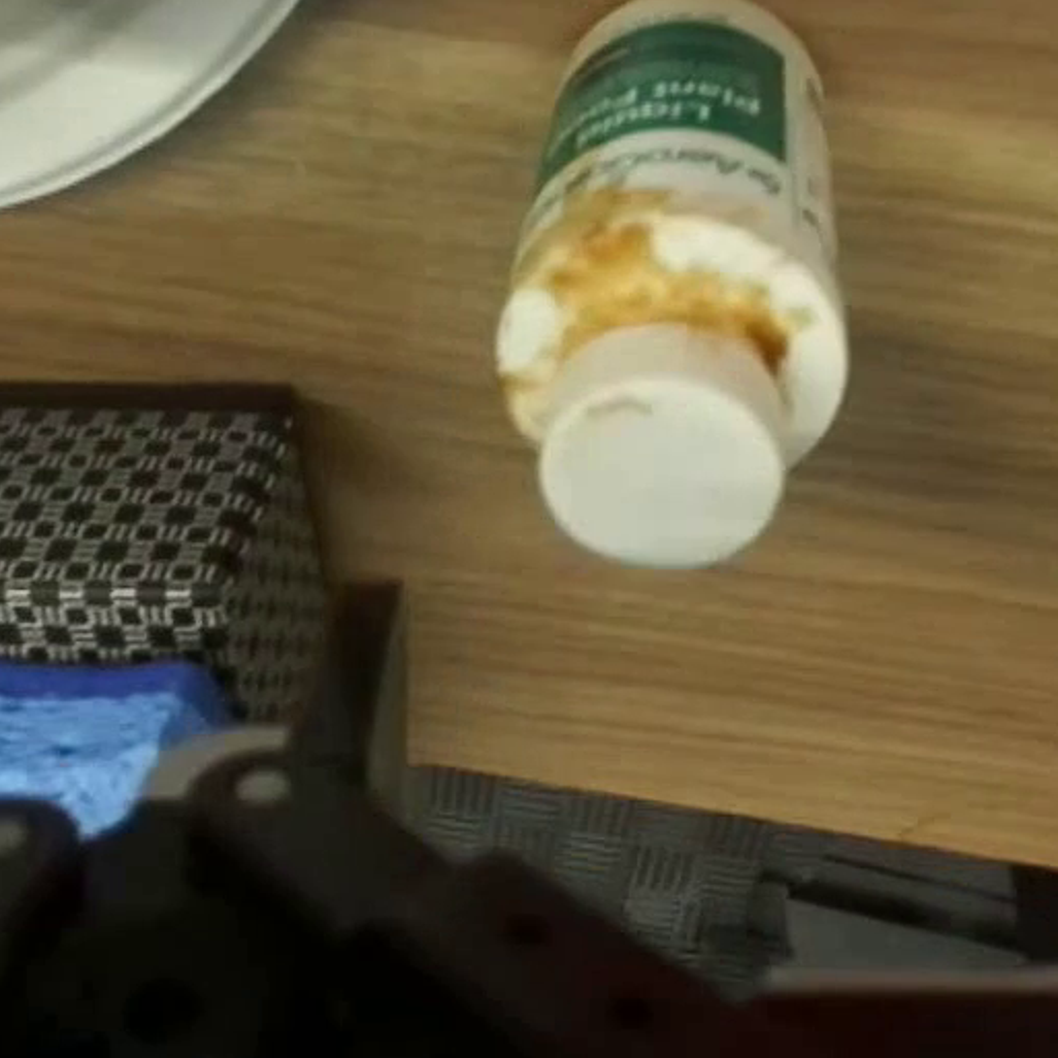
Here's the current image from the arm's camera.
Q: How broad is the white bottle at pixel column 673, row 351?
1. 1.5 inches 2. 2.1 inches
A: 1. 1.5 inches
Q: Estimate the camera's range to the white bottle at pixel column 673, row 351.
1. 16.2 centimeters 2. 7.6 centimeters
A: 1. 16.2 centimeters
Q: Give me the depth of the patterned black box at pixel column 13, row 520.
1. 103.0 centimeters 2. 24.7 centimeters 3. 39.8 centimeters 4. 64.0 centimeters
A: 2. 24.7 centimeters
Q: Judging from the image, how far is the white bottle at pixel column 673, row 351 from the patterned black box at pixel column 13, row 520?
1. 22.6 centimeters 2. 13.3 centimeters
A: 2. 13.3 centimeters
